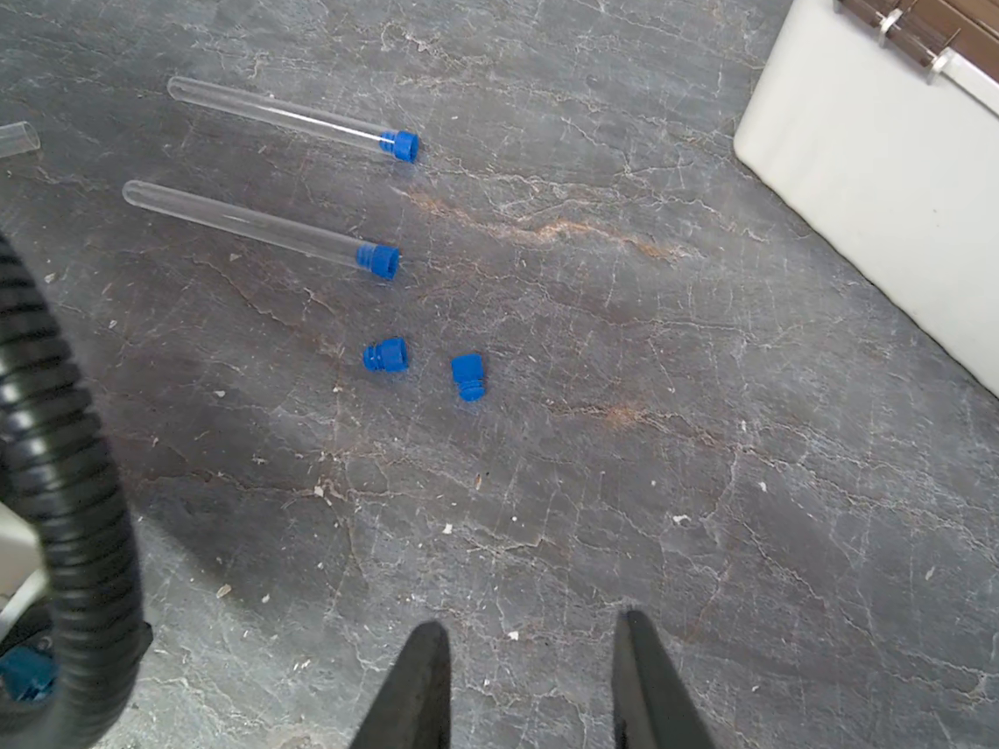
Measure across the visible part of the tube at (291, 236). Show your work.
True span ≈ 17.0 cm
Endpoints: (123, 192), (398, 265)
Span in the image = sqrt((398 - 123)^2 + (265 - 192)^2) = 285 px
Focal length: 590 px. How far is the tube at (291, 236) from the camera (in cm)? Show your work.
Distance = focal length * true span / span in the image = 590 * 17.0 / 285 = 35.2 cm
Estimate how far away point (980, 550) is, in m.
0.30
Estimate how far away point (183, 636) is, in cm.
25.5
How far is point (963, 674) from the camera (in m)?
0.27
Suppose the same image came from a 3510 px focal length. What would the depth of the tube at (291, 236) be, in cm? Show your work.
Distance = focal length * true span / span in the image = 3510 * 17.0 / 285 = 209.4 cm
